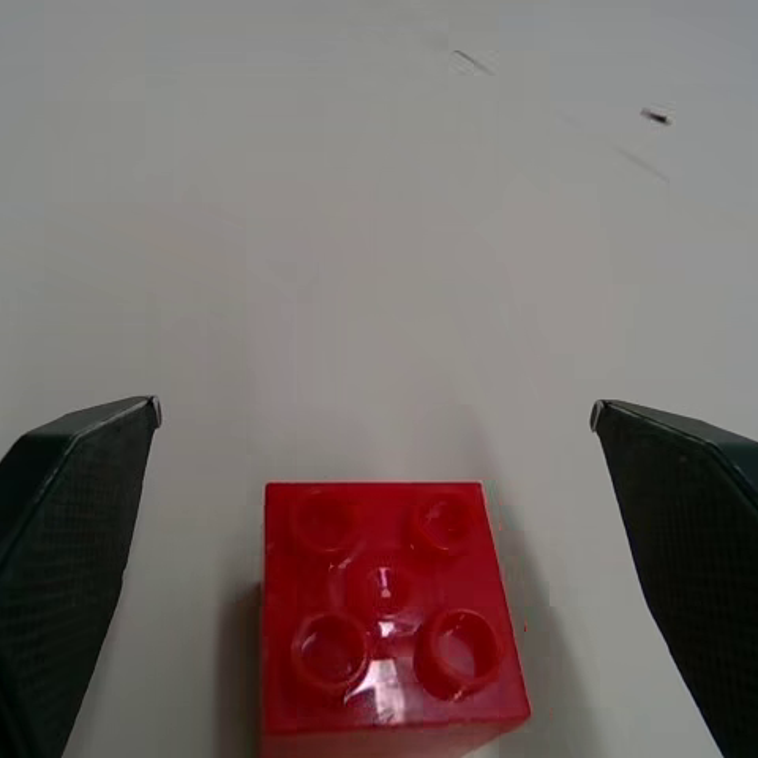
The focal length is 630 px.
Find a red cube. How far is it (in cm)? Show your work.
Location: (390, 659)
Endpoints: (262, 620), (509, 620)
Span in the image = 509 - 262 = 247 px
Physical span: about 3.7 cm
Depth = focal length * physical span / span in the image = 630 * 3.7 / 247 = 9.4 cm
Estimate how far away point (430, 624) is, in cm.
9.1
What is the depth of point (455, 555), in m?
0.098
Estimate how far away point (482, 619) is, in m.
0.092
